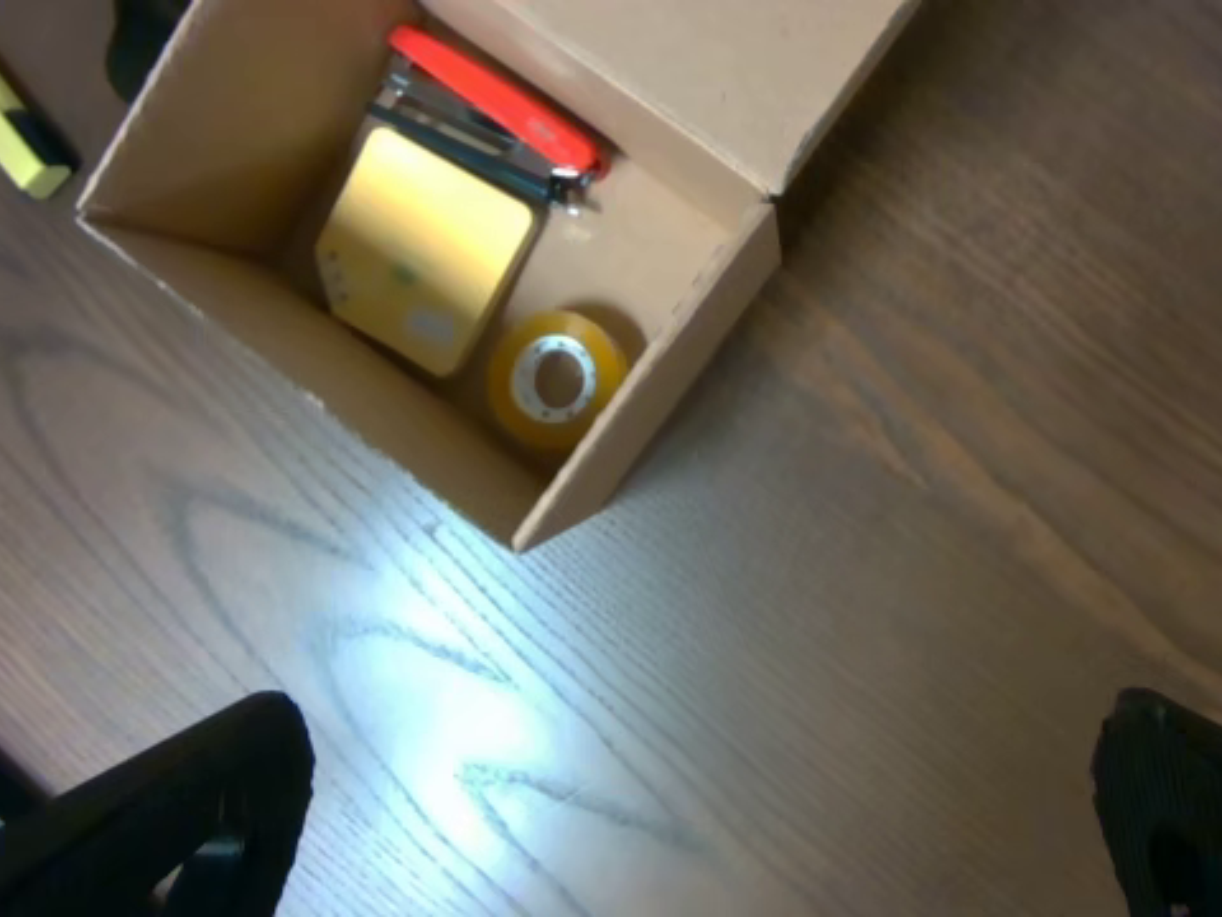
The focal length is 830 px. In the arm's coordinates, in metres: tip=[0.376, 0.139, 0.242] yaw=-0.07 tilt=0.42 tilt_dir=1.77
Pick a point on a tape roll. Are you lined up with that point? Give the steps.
Tape roll: pixel (548, 419)
Where the gripper would land: (764, 525)
Error right in the picture: about -0.087 m
Error up in the picture: about 0.044 m
Picture right, in the arm's axes = (cos(yaw), sin(yaw)) = (cos(-0.07), sin(-0.07)) = (0.998, -0.070)
Picture up, in the arm's axes = (-sin(yaw), cos(yaw)) = (0.070, 0.998)
Move = error right * picture right + error up * picture up = -0.087 * (0.998, -0.070) + 0.044 * (0.070, 0.998) = (-0.084, 0.050) m
Target = tip + move = (0.376, 0.139) + (-0.084, 0.050) = (0.292, 0.189) m
Length of the move = sqrt((-0.084)^2 + 0.050^2) = 0.098 m
Lined up (within 0.02 m)? 0.098 >= 0.02, so no
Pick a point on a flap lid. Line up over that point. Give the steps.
Flap lid: pixel (744, 67)
Where the gripper would land: (764, 525)
Error right in the picture: about -0.003 m
Error up in the picture: about 0.143 m
Picture right, in the arm's axes = (cos(yaw), sin(yaw)) = (cos(-0.07), sin(-0.07)) = (0.998, -0.070)
Picture up, in the arm's axes = (-sin(yaw), cos(yaw)) = (0.070, 0.998)
Move = error right * picture right + error up * picture up = -0.003 * (0.998, -0.070) + 0.143 * (0.070, 0.998) = (0.007, 0.143) m
Target = tip + move = (0.376, 0.139) + (0.007, 0.143) = (0.383, 0.282) m
Length of the move = sqrt(0.007^2 + 0.143^2) = 0.143 m
Lined up before the move (within 0.02 m)? 0.143 >= 0.02, so no
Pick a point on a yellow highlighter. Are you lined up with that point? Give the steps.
Yellow highlighter: pixel (16, 136)
Where the gripper would land: (764, 525)
Error right in the picture: about -0.333 m
Error up in the picture: about 0.169 m
Picture right, in the arm's axes = (cos(yaw), sin(yaw)) = (cos(-0.07), sin(-0.07)) = (0.998, -0.070)
Picture up, in the arm's axes = (-sin(yaw), cos(yaw)) = (0.070, 0.998)
Move = error right * picture right + error up * picture up = -0.333 * (0.998, -0.070) + 0.169 * (0.070, 0.998) = (-0.321, 0.192) m
Target = tip + move = (0.376, 0.139) + (-0.321, 0.192) = (0.055, 0.331) m
Length of the move = sqrt((-0.321)^2 + 0.192^2) = 0.374 m
Lined up (within 0.02 m)? 0.374 >= 0.02, so no
